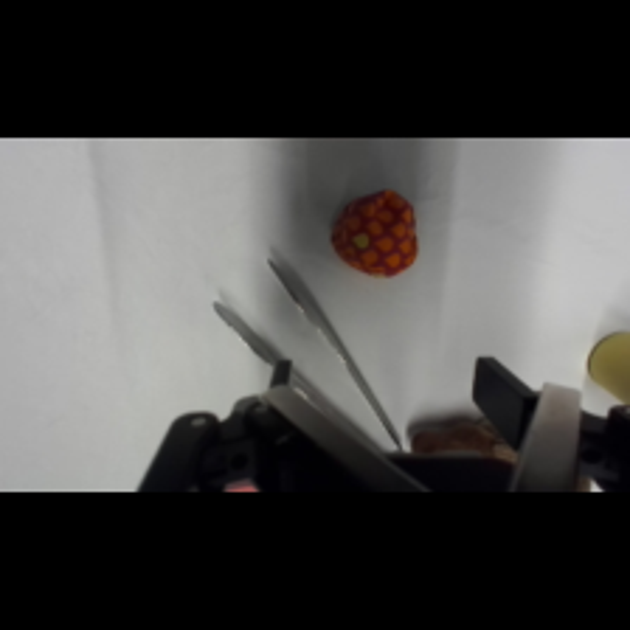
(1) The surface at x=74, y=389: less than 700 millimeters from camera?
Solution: Yes.
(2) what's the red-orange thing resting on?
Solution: a white surface
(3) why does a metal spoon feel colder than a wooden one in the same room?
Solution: Metal conducts heat away from your hand faster than wood does.
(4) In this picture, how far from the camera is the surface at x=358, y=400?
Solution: 334 millimeters from the camera.
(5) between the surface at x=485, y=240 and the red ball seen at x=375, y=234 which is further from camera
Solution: The surface at x=485, y=240, it's more distant.
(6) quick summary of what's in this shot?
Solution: A gripper is over a white surface with a red-orange textured lump, two thin metal tools, a brown object and part of a yellow cylinder.
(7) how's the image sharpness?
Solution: a bit soft and blurry
